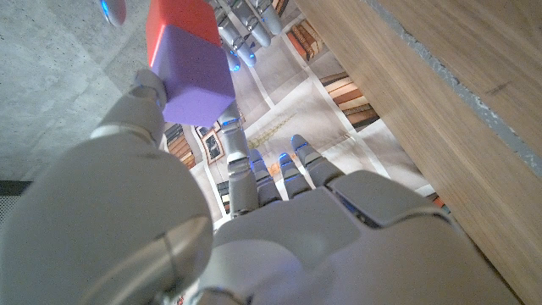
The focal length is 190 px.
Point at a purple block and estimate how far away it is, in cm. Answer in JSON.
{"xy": [190, 62], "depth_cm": 11.6}
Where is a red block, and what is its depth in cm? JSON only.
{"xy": [187, 13], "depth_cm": 12.7}
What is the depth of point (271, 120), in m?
0.614
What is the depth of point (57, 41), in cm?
61.0
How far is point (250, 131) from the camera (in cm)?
64.0
